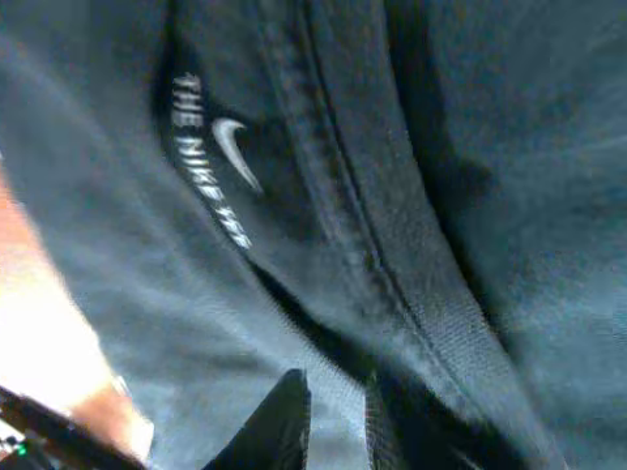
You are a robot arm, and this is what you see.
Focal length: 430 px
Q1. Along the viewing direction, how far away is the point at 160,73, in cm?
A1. 10.6cm

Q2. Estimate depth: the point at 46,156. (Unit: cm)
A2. 13.4cm

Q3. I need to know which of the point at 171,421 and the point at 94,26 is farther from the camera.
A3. the point at 171,421

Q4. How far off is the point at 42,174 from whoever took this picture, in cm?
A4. 13.9cm

